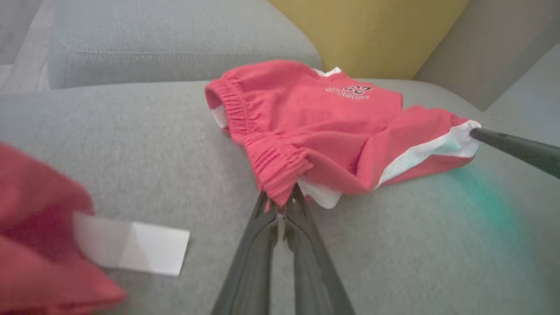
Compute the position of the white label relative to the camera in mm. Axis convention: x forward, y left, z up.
(117, 84, -45)
